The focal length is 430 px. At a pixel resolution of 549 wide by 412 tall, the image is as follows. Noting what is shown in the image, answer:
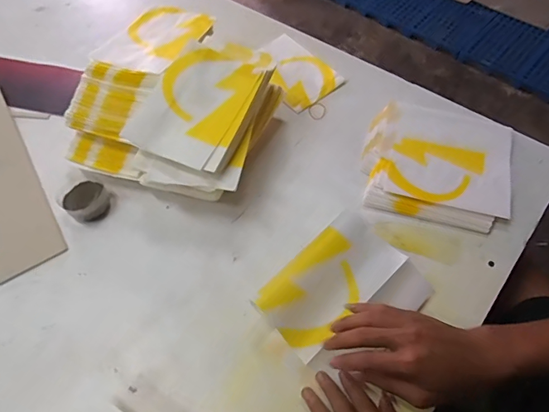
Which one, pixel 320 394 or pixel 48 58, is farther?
pixel 48 58

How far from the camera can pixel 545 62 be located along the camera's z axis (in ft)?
5.591

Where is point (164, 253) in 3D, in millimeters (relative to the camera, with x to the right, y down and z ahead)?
(-147, 64, 589)

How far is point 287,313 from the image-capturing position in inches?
19.16

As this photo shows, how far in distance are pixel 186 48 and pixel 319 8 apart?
1781 millimetres

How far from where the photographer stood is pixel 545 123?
1.636 metres

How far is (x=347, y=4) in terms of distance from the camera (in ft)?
7.007

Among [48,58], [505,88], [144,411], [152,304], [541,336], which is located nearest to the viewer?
[541,336]

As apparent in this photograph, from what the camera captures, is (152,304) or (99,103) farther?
(99,103)

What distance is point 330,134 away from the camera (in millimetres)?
687

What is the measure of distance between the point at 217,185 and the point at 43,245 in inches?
10.64

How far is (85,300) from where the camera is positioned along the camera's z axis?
1.875ft

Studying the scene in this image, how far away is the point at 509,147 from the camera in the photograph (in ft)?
2.054

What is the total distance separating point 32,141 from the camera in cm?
73.4

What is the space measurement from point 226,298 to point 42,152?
409mm

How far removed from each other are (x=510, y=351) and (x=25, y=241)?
0.626 m

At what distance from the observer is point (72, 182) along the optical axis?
0.675 meters

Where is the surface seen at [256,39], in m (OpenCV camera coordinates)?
(-0.034, -0.324, 0.838)

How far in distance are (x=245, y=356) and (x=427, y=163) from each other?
14.63 inches

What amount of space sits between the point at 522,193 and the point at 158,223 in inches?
20.74

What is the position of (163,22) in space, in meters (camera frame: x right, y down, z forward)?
(-0.175, -0.291, 0.694)

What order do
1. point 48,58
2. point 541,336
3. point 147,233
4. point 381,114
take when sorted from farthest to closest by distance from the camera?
point 48,58, point 381,114, point 147,233, point 541,336

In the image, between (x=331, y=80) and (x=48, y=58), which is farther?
(x=48, y=58)
